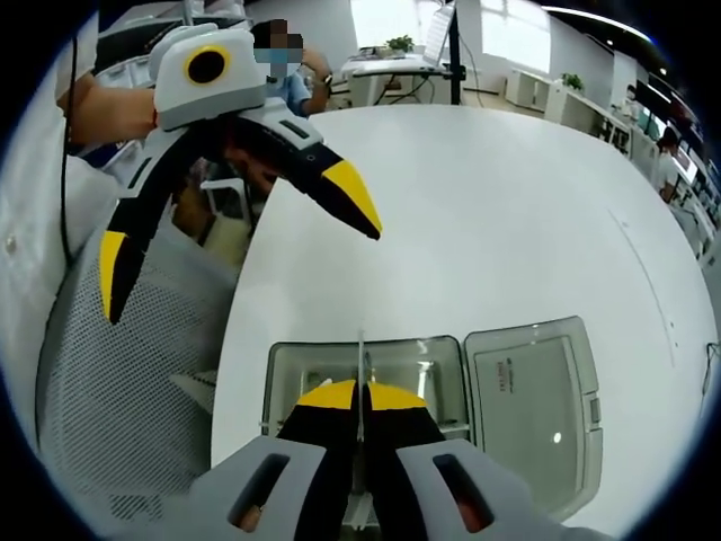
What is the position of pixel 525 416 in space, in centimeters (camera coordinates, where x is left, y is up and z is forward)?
(-10.7, -9.1, 10.7)

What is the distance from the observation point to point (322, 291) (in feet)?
0.695

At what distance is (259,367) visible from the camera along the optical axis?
0.176 meters

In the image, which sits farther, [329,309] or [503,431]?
[329,309]

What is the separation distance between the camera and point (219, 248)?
1388mm

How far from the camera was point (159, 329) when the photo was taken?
0.505 ft

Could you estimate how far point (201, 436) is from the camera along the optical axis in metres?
0.148

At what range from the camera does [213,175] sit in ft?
2.693

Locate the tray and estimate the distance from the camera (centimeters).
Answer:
(278, 389), 13.2 centimeters

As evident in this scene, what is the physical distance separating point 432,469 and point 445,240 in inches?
8.36

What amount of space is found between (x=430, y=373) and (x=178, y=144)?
0.235m

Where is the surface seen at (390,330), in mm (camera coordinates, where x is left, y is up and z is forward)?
(-23, -43, 183)

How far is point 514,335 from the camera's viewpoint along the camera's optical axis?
132 mm

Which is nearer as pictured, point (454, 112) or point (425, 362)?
point (425, 362)

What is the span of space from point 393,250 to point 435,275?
4.7 centimetres

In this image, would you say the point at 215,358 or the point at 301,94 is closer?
the point at 215,358

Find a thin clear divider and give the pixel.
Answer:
[361, 357]

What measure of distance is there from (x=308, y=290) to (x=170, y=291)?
0.448ft

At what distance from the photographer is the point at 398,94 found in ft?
8.214

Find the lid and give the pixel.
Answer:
[530, 389]
